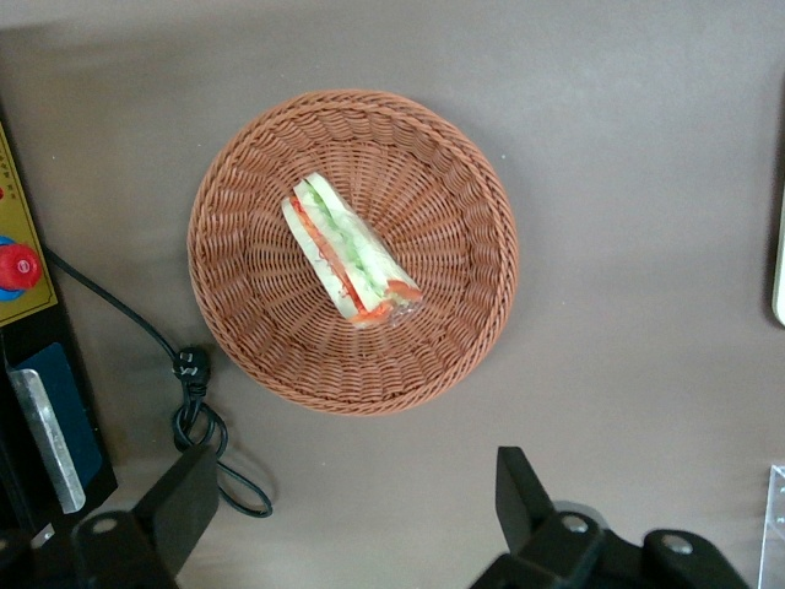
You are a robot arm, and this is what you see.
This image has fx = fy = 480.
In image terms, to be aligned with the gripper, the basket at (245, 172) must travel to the right.
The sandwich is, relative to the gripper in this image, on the left.
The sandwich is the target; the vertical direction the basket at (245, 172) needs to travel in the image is down.
